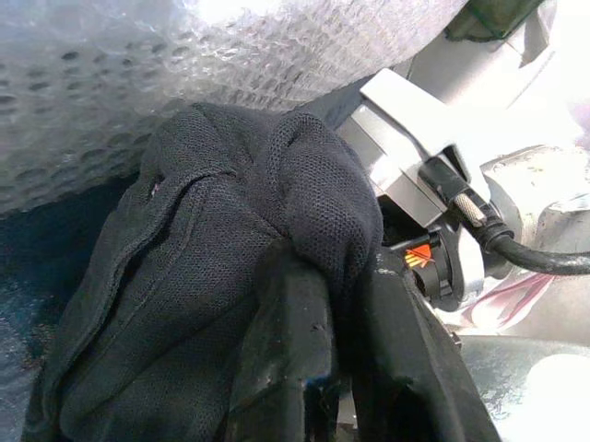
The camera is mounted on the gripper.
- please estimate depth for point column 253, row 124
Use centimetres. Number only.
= 11.2
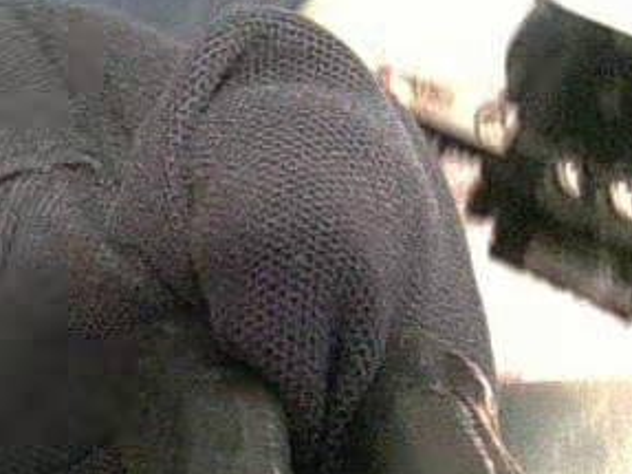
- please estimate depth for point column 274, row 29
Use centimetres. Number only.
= 9.1
